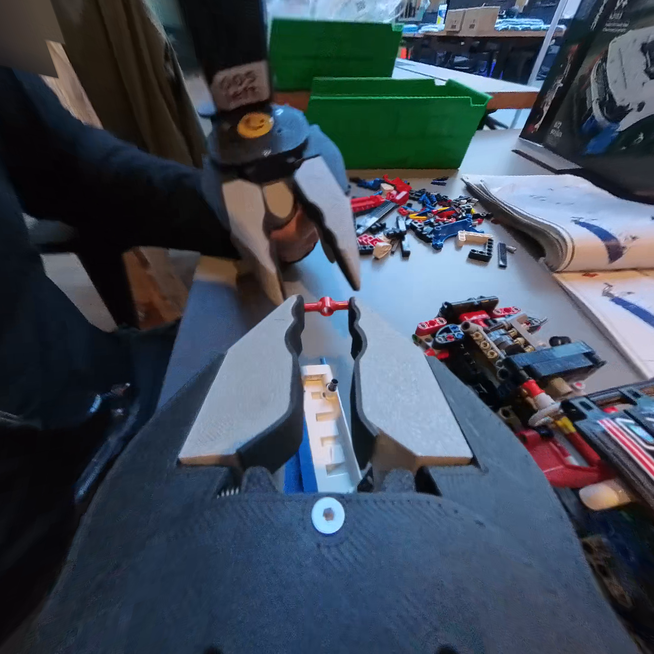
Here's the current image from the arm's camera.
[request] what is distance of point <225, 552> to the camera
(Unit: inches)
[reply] 1.8 in
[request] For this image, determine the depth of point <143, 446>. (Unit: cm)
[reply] 6.5 cm
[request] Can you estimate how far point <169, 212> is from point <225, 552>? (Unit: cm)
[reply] 35.2 cm
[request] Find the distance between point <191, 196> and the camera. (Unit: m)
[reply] 0.299 m
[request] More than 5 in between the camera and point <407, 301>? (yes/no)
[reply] yes
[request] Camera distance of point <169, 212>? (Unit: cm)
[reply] 31.0 cm
